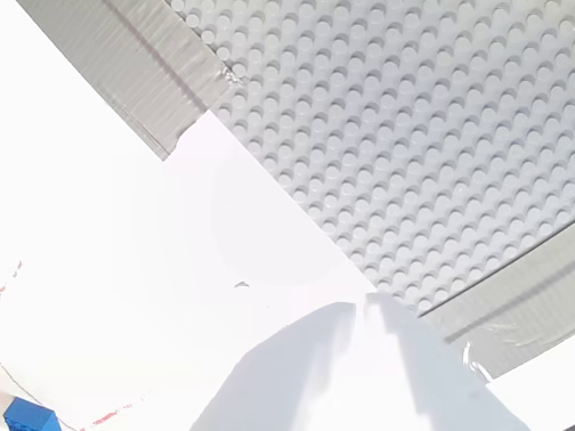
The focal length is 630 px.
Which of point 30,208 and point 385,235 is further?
point 30,208

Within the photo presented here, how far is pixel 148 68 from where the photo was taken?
8.62 inches

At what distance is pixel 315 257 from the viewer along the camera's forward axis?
0.241 m

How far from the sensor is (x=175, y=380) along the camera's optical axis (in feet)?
0.968

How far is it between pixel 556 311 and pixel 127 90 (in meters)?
0.188

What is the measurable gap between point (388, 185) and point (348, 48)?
0.166 ft

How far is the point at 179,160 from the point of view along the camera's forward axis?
0.772ft

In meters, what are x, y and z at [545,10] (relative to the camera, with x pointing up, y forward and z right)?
(0.064, 0.173, 0.082)

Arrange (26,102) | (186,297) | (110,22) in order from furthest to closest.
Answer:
(186,297) > (26,102) > (110,22)

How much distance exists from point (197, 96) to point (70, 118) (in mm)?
60

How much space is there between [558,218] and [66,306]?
22.8 cm

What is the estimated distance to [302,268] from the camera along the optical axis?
245 millimetres

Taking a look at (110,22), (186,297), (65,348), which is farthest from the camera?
(65,348)

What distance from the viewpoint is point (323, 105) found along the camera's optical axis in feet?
0.689

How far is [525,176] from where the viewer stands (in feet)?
0.665

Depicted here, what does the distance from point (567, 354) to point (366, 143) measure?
0.413 ft

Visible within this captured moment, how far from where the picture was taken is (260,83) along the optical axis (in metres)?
0.211

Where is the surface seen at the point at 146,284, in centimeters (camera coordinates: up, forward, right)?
(-3.1, 26.9, -6.2)

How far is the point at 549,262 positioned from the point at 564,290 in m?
0.015

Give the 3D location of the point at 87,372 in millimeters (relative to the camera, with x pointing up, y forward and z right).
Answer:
(-86, 312, -109)

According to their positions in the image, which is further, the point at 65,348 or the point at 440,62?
the point at 65,348

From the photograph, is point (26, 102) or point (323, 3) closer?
point (323, 3)

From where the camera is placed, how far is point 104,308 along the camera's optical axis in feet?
0.932
